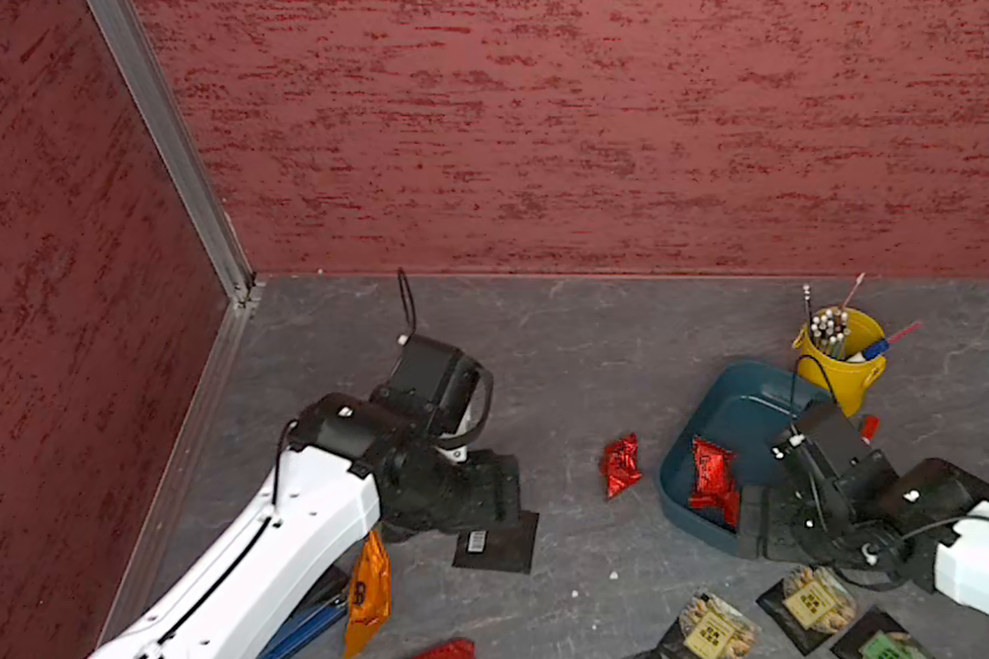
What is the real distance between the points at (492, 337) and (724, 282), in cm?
35.2
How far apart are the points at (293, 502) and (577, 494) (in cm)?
52.4
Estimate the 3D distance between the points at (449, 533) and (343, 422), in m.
0.195
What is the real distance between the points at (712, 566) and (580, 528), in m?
0.157
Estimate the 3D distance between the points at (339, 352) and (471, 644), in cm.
46.4
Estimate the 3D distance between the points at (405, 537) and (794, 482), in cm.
33.4
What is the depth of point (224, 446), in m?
1.062
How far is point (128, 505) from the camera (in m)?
1.001
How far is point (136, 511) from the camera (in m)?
1.020
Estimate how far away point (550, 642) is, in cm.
89.7
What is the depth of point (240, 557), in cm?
47.9
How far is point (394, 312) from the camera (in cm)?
119.8
